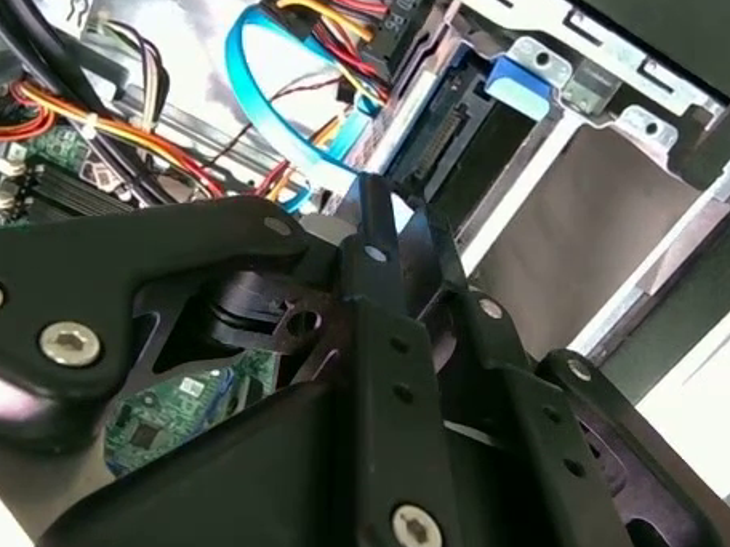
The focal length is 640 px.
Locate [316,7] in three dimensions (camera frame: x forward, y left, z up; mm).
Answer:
(152, 12, 65)

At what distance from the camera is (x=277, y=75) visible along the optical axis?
317 mm

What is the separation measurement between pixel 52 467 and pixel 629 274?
166 mm

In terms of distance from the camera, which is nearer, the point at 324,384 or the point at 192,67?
the point at 324,384

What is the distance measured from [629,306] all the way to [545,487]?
118 mm

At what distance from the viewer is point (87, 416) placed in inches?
2.70

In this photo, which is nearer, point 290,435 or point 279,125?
point 290,435

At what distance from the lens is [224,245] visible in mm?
100

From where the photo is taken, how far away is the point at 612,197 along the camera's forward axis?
0.810ft

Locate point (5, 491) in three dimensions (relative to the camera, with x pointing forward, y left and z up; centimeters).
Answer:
(6.4, 3.7, -2.3)

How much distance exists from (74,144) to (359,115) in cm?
16.7

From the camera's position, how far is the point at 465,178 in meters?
0.183

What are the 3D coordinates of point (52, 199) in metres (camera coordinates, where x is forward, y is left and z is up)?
(0.330, 0.166, 0.040)

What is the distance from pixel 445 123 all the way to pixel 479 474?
11.3 cm

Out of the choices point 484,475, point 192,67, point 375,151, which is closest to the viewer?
point 484,475

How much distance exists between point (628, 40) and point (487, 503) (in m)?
0.115

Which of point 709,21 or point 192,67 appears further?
point 192,67

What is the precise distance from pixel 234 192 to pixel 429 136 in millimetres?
179

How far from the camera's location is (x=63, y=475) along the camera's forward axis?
6.9cm

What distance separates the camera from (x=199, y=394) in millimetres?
397

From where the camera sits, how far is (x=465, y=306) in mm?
123

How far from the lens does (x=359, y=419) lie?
7.7cm

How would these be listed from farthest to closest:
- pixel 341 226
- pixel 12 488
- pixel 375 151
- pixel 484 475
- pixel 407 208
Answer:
pixel 375 151 > pixel 407 208 > pixel 341 226 > pixel 484 475 > pixel 12 488
